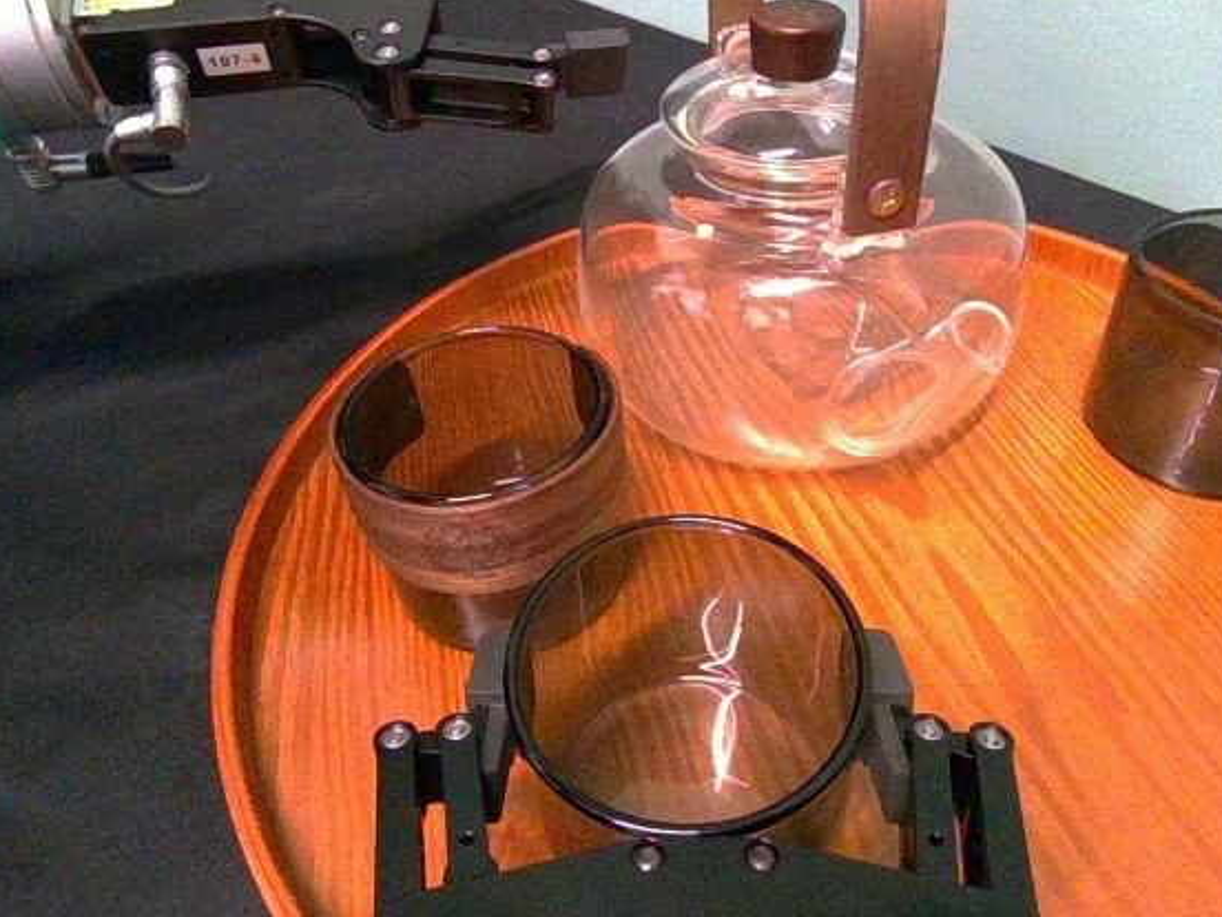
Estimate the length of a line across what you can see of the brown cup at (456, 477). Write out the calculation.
Actual size ≈ 7.3 cm
Opposite edges: (379, 554), (586, 351)
Apparent size = √((586 - 379)² + (554 - 351)²) = 290 px
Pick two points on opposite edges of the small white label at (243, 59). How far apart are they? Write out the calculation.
Actual size ≈ 1.9 cm
Opposite edges: (201, 63), (269, 57)
Apparent size = √((269 - 201)² + (63 - 57)²) = 68 px
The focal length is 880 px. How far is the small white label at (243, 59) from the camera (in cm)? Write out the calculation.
Distance from the camera = focal length · actual size / apparent size = 880 · 1.9 / 68 = 24.6 cm
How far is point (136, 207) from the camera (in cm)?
46.4
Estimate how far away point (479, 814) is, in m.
0.144
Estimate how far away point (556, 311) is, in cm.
34.8
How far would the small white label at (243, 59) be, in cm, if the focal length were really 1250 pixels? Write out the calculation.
Distance from the camera = focal length · actual size / apparent size = 1250 · 1.9 / 68 = 34.9 cm
